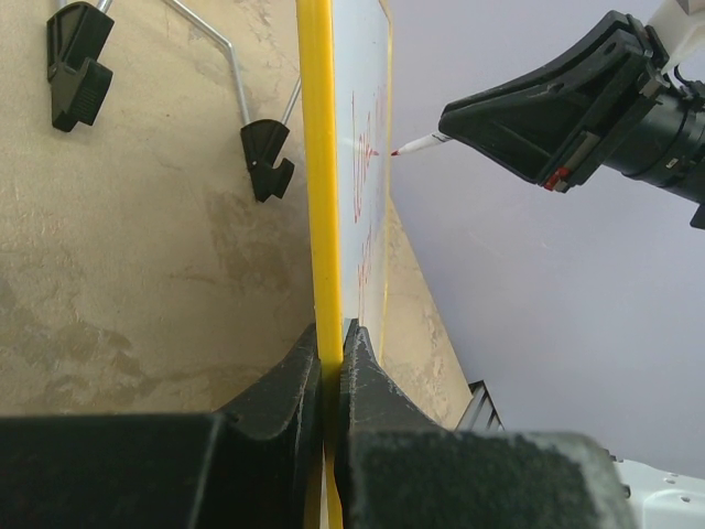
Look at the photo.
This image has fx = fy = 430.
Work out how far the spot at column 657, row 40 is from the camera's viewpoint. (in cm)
around 23.8 cm

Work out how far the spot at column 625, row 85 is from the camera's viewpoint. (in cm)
around 24.3 cm

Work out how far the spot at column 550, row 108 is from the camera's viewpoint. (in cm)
around 27.1 cm

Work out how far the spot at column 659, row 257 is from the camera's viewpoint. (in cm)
around 54.7 cm

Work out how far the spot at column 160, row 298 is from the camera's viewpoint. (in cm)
around 23.5 cm

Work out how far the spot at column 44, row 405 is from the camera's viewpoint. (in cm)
around 17.0 cm

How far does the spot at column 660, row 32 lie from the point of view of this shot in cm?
around 23.9 cm

